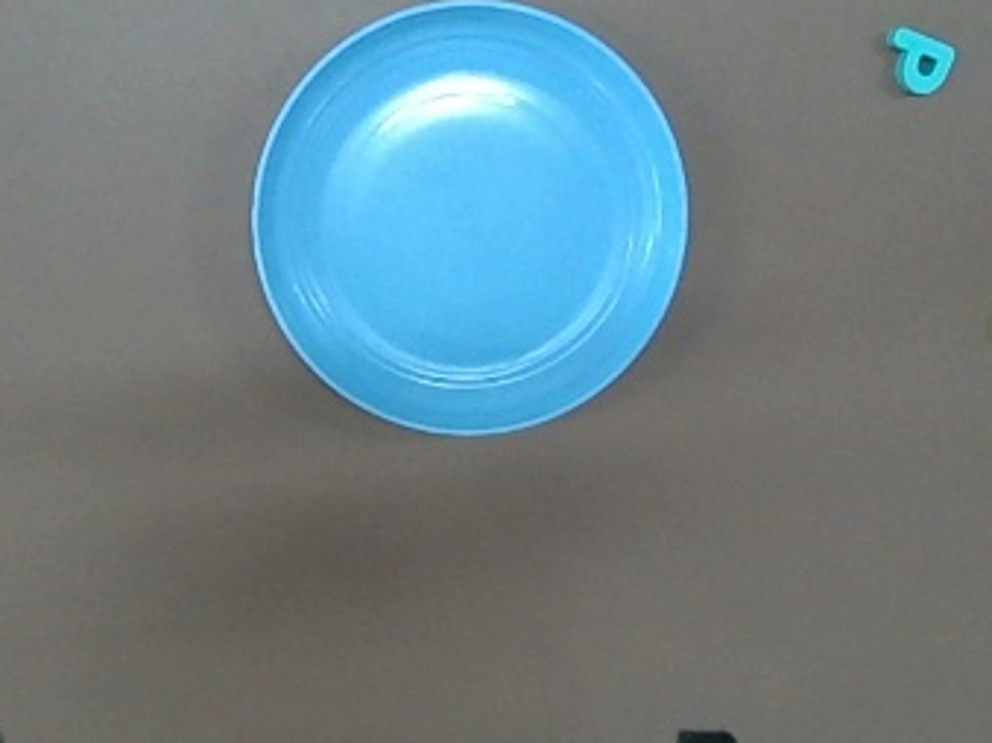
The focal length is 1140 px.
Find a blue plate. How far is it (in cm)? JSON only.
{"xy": [469, 212], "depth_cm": 53.2}
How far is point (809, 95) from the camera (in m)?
0.535
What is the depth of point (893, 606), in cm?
58.3
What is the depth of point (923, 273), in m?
0.553
